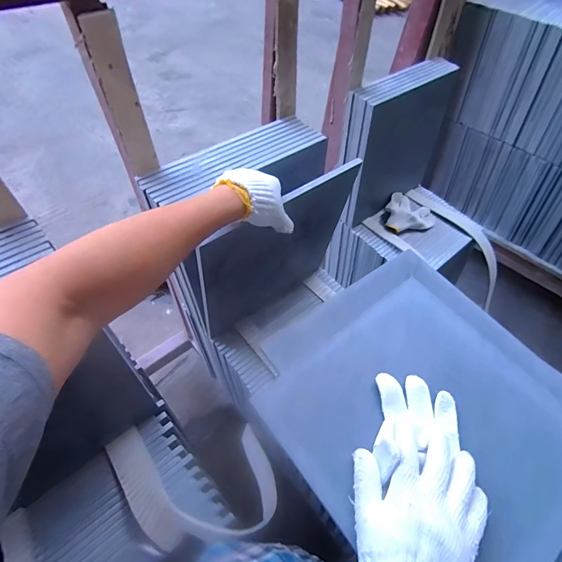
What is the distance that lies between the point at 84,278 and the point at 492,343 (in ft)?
1.64

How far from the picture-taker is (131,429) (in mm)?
573

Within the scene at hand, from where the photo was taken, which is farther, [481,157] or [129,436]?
[481,157]

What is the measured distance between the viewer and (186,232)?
1.066 ft

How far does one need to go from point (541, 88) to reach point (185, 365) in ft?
4.56

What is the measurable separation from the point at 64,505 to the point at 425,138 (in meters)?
1.06

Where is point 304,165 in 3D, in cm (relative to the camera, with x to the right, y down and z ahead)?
(4.0, -19.5, 56.9)

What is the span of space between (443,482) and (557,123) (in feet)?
3.87

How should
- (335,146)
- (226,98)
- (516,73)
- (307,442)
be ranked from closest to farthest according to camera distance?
(307,442) → (335,146) → (516,73) → (226,98)

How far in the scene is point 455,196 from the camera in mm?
1346

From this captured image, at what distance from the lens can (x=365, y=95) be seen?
2.219 feet

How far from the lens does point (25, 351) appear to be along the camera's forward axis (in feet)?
0.65

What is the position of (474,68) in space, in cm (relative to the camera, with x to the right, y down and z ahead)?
(61.3, -67.5, 107.1)

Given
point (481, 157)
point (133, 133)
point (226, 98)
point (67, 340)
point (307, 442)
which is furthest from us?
point (226, 98)

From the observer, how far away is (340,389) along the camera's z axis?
0.41 meters

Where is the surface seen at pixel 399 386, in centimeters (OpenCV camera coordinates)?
(14.0, 12.6, 40.1)

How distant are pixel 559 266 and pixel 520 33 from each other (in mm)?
779

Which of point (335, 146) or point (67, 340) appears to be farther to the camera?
point (335, 146)

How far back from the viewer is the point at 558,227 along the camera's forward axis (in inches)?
45.96

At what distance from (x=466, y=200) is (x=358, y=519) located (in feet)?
4.33

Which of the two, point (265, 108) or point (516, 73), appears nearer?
point (265, 108)

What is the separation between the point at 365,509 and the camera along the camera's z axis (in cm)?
31.6

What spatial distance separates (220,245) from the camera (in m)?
0.45
